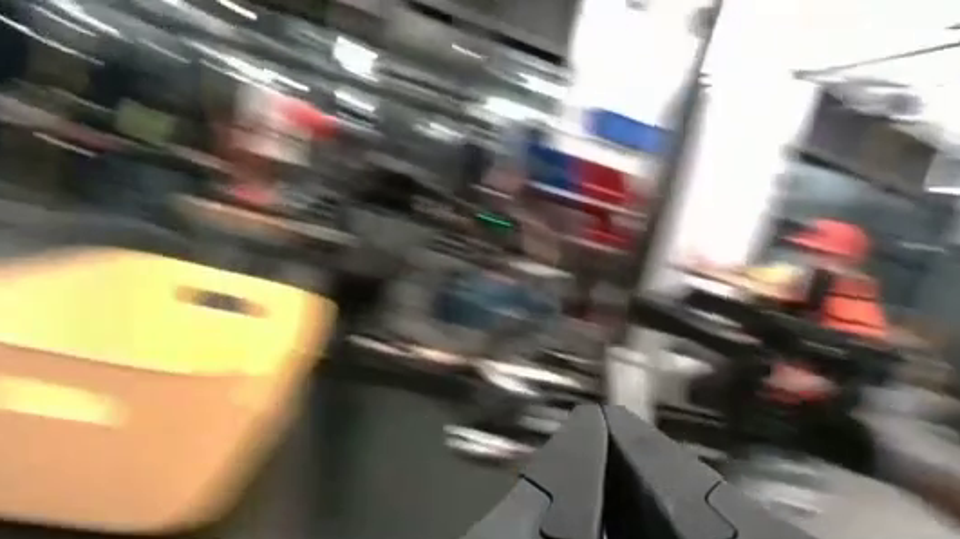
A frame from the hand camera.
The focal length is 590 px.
jaw tips to the yellow bin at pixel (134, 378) forward along the approach axis: 226 millimetres
left or right from the gripper to the yellow bin: left
